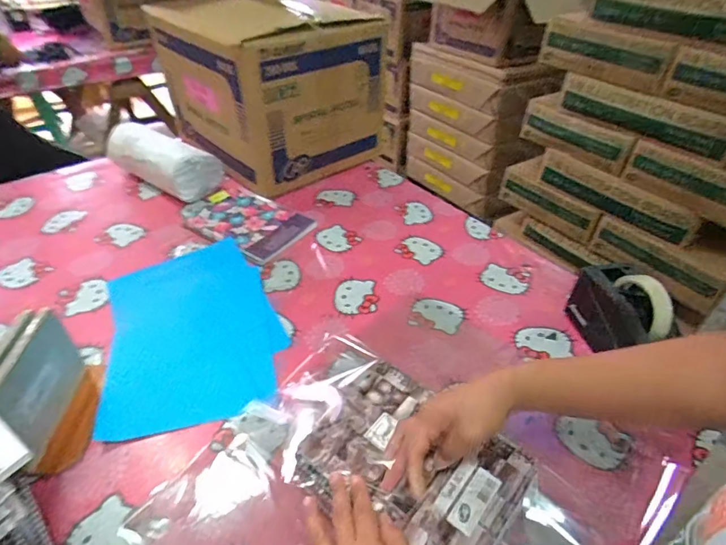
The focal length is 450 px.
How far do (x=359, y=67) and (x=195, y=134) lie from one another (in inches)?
17.14

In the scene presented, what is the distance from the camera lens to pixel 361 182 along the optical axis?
98.2 centimetres

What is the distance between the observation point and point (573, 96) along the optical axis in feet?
4.769

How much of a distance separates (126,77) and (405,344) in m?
1.664

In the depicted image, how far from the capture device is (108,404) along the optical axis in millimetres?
566

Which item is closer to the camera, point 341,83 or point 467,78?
point 341,83

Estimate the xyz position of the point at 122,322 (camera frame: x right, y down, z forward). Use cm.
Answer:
(-36.2, 7.5, 67.1)

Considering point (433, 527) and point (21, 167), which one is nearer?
point (433, 527)

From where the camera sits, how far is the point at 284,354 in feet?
2.069

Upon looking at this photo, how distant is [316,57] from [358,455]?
0.684m

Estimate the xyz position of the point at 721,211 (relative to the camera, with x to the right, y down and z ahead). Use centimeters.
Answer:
(97.4, -16.5, 121.1)

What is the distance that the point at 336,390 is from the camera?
517 mm

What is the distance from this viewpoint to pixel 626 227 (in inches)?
57.22

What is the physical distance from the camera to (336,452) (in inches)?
18.05

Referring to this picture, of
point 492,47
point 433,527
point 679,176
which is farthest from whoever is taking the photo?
point 492,47

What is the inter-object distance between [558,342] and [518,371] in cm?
27.1

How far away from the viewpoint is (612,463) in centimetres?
51.4

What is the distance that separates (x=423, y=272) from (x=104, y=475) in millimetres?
529

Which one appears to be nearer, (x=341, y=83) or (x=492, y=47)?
(x=341, y=83)

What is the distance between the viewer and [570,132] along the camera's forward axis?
1.468 meters

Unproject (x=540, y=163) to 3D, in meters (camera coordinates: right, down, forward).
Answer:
(0.647, -0.398, 1.624)

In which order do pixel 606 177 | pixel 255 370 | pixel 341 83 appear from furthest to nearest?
1. pixel 606 177
2. pixel 341 83
3. pixel 255 370

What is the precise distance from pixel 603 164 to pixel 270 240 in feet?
3.800
